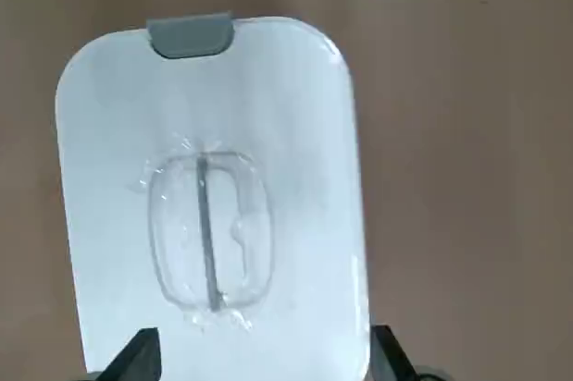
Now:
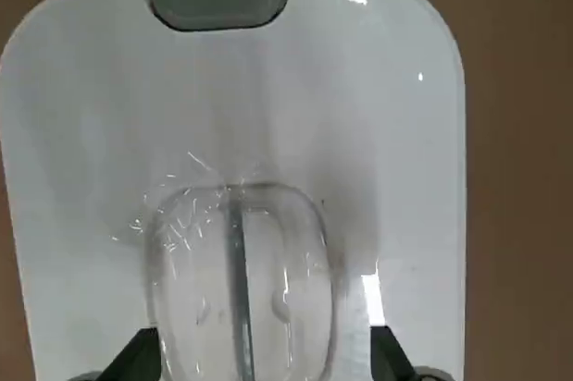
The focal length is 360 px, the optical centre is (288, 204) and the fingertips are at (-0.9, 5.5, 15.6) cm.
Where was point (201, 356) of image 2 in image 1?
[184, 270]
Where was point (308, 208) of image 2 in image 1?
[252, 168]
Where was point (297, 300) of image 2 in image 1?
[247, 231]
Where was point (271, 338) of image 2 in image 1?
[231, 256]
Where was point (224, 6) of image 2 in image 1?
[195, 43]
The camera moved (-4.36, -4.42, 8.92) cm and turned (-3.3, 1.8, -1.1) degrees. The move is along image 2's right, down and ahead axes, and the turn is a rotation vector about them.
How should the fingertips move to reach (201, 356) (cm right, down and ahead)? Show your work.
In image 1: (184, 270)
Lens distortion: small
Corrected for the turn = (184, 270) rotated by (3.3, -1.8, 1.1) degrees = (172, 247)
Disparity in y = 247 - 356 = -109 px
Pixels from centre = 247 - 204 = 43 px
Depth = (focal length * move down - pixels from centre * move ahead) / disparity = (360 * (-4.42) - 43 * 8.92) / (-109) = (-1591.2 - 383.56) / (-109) = -1974.76 / (-109) = 18.1 cm
Right of the camera = (x - centre x) * depth / focal length = (201 - 288) * 18.1 / 360 = -4.4 cm
Down from the camera = (y - centre y) * depth / focal length = (356 - 204) * 18.1 / 360 = 7.6 cm
From the fingertips = (right, down, depth) - fingertips = (-4.4, 7.6, 18.1) - (-0.9, 5.5, 15.6) = (-3.5, 2.1, 2.5) cm
Between the fingers? no
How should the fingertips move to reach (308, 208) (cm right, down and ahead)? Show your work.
In image 1: (252, 168)
Lens distortion: small
Corrected for the turn = (252, 168) rotated by (3.3, -1.8, 1.1) degrees = (241, 146)
Disparity in x = 241 - 308 = -67 px
Pixels from centre = 241 - 288 = -47 px
Depth = (focal length * move right - pixels from centre * move ahead) / disparity = (360 * (-4.36) - (-47) * 8.92) / (-67) = (-1569.6 - (-419.24)) / (-67) = -1150.36 / (-67) = 17.2 cm
Right of the camera = (x - centre x) * depth / focal length = (308 - 288) * 17.2 / 360 = 1.0 cm
Down from the camera = (y - centre y) * depth / focal length = (208 - 204) * 17.2 / 360 = 0.2 cm
From the fingertips = (right, down, depth) - fingertips = (1.0, 0.2, 17.2) - (-0.9, 5.5, 15.6) = (1.9, -5.3, 1.6) cm
Between the fingers? no
